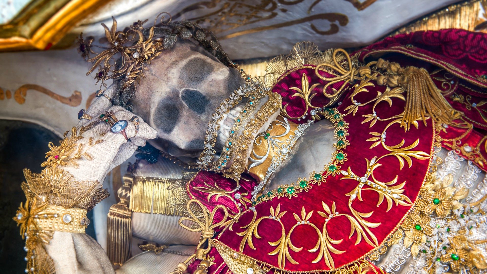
Question: How wide is the gold tassel at [120, 225] where the fingers would close on it?
a) 2.1cm
b) 0.8cm
c) 3.4cm
d) 1.3cm
Answer: c)

Question: How wide is the gold ribbon bow at [202, 224] where the fingers would close on it?
a) 3.6cm
b) 2.0cm
c) 6.6cm
d) 1.1cm
Answer: c)

Question: For the gold ribbon bow at [202, 224] and the gold tassel at [120, 225], which is farther from the camera?
a) the gold ribbon bow
b) the gold tassel
Answer: b)

Question: how long the gold tassel at [120, 225] in real life
a) 21.6cm
b) 13.0cm
c) 36.1cm
d) 7.8cm
Answer: b)

